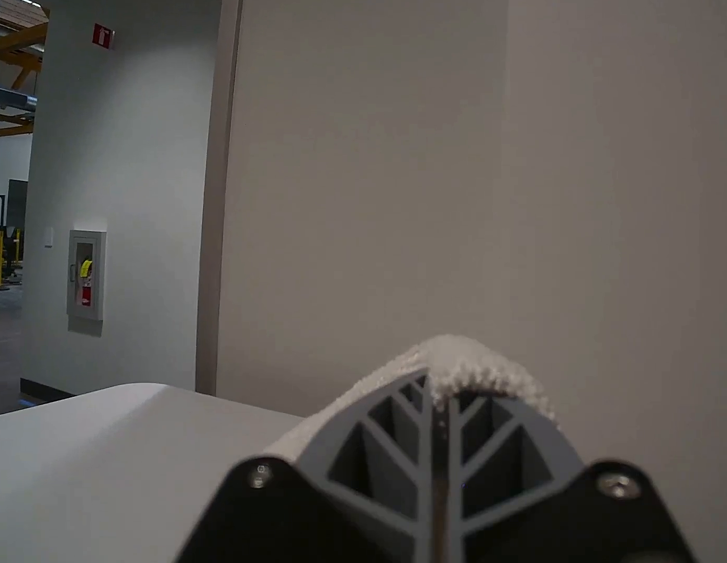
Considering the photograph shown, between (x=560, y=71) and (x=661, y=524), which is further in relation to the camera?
(x=560, y=71)

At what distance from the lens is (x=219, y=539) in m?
0.073

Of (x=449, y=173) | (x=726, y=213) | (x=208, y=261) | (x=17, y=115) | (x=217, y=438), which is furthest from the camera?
(x=17, y=115)

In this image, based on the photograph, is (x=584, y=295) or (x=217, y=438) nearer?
(x=584, y=295)

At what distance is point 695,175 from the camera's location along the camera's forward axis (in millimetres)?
252

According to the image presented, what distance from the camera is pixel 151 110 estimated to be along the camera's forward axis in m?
2.877

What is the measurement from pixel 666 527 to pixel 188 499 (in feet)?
1.263

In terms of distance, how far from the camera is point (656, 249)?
10.40 inches

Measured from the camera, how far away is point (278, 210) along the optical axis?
69.2 cm

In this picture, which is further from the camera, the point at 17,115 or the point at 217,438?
the point at 17,115

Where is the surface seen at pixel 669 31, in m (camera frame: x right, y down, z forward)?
(0.174, -0.143, 0.252)

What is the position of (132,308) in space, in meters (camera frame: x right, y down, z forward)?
(-1.322, 0.165, 2.985)

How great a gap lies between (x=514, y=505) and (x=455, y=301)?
52.3 centimetres

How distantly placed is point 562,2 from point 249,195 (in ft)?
1.692

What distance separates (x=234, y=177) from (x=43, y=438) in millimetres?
402

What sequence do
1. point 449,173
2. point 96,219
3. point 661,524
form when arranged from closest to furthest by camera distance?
point 661,524
point 449,173
point 96,219

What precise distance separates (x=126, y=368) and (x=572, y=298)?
10.374 ft

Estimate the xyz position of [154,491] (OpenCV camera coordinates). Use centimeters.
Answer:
(-15.9, 15.9, 39.2)

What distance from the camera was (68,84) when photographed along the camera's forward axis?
10.456 feet

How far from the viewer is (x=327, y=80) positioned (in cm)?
65.2

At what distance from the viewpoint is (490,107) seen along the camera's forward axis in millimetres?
560

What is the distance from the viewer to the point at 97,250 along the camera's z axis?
3091 millimetres

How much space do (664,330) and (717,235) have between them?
6.1cm
